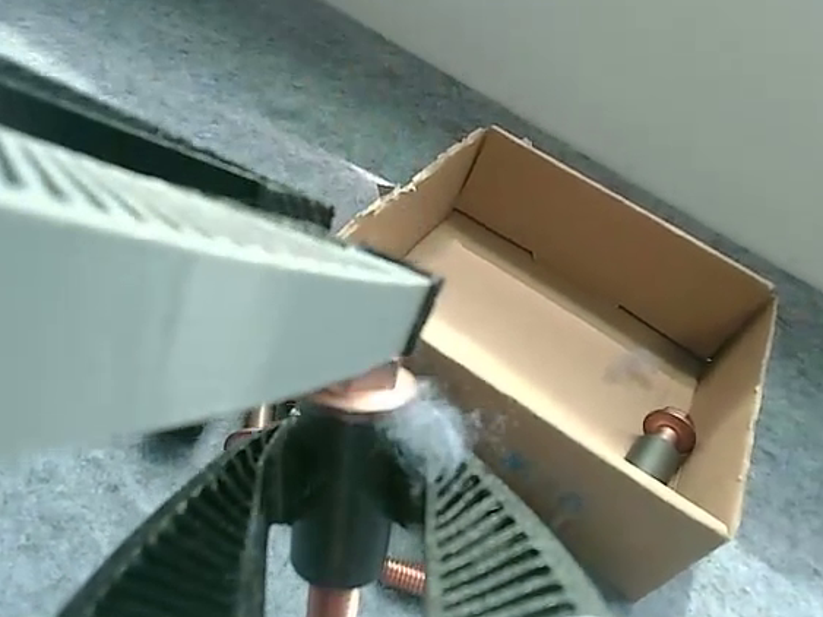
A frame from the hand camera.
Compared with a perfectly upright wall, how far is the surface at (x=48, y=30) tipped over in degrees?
90
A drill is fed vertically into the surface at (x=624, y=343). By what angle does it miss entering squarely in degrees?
1
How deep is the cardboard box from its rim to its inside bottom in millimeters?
50
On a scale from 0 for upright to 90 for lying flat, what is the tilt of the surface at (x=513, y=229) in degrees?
2
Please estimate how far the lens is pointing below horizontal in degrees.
42
